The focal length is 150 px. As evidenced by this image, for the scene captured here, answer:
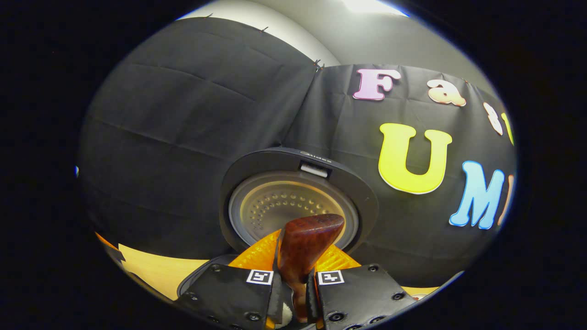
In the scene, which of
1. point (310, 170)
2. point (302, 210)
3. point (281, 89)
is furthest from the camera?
point (281, 89)

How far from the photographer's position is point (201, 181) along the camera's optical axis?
65.0cm

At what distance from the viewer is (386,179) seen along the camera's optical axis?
19.12 inches

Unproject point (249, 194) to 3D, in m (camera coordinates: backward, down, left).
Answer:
(-0.160, 0.034, 0.052)

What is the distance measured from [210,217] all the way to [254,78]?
0.917 metres

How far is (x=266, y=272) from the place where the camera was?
62mm

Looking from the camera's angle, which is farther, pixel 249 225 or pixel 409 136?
pixel 409 136

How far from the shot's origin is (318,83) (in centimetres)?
82.0

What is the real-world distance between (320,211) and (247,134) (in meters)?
0.718

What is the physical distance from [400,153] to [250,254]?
609 mm

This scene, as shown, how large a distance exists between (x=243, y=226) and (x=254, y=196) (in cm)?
6.4

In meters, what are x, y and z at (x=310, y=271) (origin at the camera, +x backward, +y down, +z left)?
(-0.069, 0.072, -0.009)

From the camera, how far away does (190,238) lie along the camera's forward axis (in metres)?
0.567

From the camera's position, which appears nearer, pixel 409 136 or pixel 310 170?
pixel 310 170

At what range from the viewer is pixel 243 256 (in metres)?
0.083

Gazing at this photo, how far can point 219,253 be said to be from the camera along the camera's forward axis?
0.559 metres

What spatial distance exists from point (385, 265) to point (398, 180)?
392 millimetres

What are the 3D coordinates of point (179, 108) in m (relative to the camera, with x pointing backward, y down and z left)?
(-0.519, -0.352, 0.603)

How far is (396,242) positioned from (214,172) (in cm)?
89.6

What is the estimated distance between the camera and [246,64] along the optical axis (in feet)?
2.072

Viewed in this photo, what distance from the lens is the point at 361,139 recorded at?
23.67 inches

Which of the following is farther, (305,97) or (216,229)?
(305,97)

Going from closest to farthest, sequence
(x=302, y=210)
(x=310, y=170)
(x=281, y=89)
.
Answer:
(x=310, y=170)
(x=302, y=210)
(x=281, y=89)
